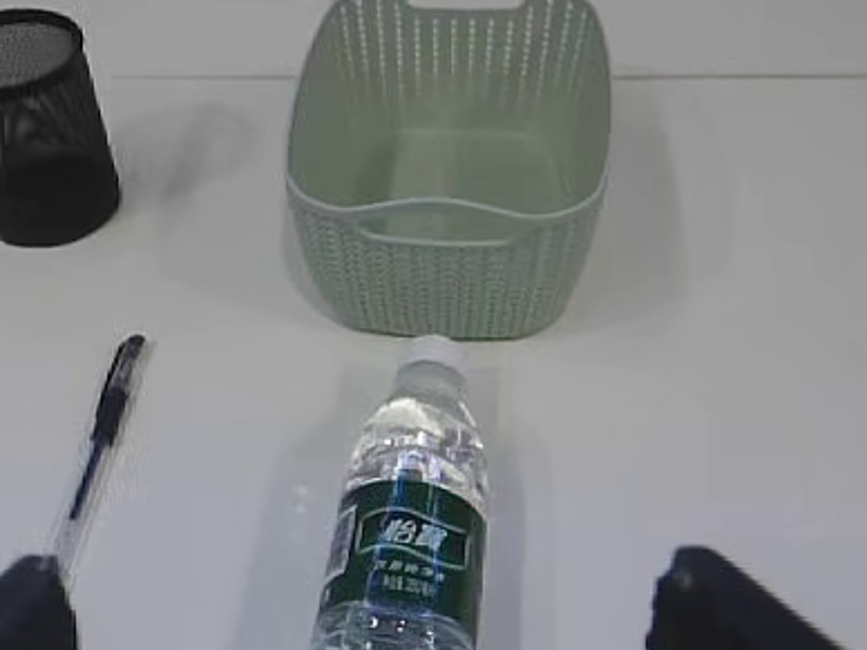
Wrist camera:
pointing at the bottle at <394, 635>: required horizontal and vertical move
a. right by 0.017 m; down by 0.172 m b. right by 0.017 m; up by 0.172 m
a
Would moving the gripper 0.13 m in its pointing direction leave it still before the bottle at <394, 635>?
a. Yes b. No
a
